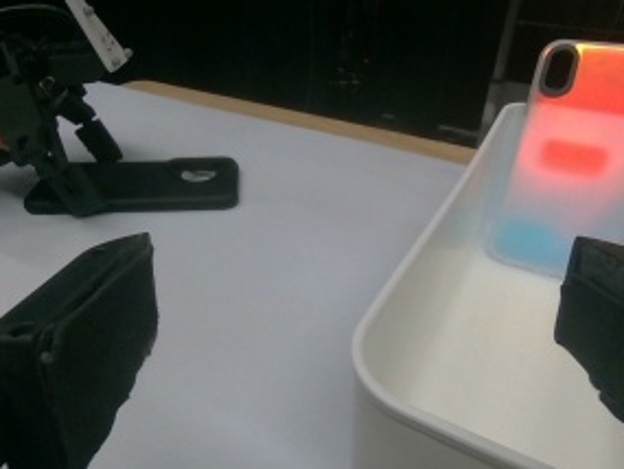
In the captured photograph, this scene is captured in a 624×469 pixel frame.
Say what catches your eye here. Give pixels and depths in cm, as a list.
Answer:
- coloured phone case (581,154): 30.1 cm

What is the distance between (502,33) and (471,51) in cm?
12.5

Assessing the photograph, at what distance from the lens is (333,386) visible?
0.765 ft

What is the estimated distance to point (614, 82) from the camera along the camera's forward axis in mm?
288

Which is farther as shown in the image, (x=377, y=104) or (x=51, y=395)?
(x=377, y=104)

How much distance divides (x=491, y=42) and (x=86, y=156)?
61.38 inches

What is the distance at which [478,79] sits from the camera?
5.650 ft

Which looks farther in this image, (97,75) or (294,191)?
(294,191)

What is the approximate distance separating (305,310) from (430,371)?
7.9 centimetres

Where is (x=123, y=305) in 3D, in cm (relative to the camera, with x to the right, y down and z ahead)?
(-3.2, 1.2, 8.1)

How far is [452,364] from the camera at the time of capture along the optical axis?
0.244m

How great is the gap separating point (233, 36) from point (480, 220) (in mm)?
1431

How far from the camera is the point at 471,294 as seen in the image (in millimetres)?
291

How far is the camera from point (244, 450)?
0.204m

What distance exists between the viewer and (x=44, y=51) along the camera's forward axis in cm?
32.8

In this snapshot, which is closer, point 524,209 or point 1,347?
point 1,347

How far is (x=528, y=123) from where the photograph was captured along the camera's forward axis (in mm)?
311

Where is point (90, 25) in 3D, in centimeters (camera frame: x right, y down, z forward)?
(-15.7, -14.9, 33.4)
